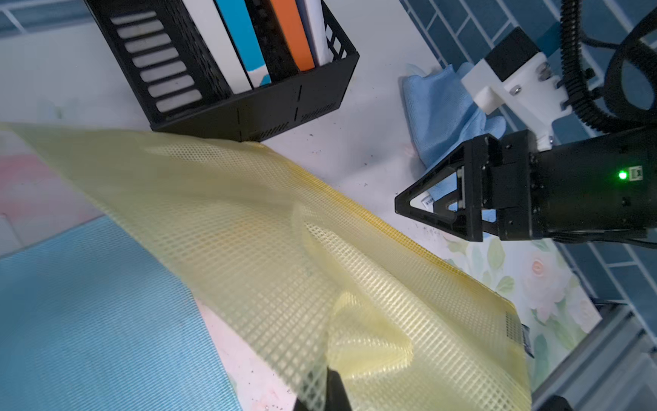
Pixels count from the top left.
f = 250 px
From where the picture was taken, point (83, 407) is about 21.9 cm away.
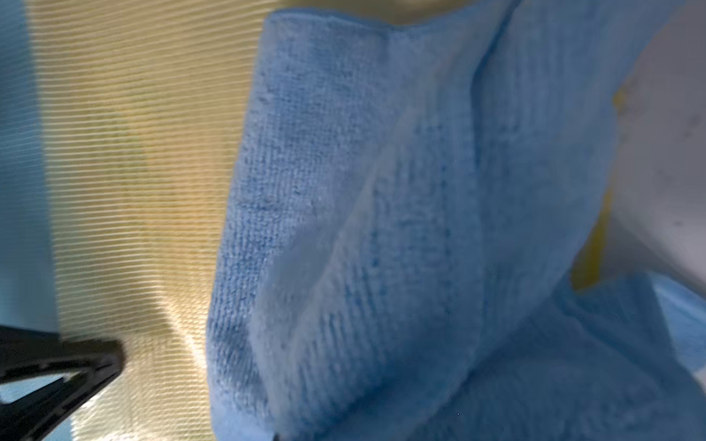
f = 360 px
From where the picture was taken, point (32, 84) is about 15.1 cm away.
